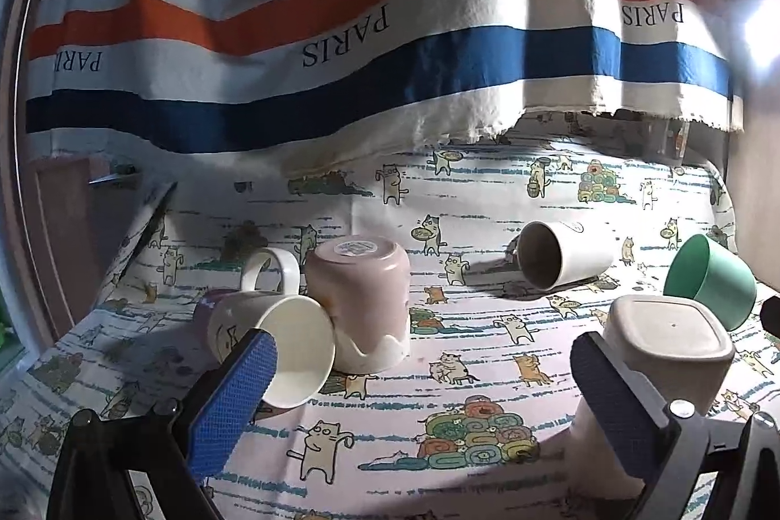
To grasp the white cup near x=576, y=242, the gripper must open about 70 mm.
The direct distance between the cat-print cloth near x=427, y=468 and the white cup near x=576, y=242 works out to 289 mm.
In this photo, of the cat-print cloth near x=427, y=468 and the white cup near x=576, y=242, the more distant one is the white cup.
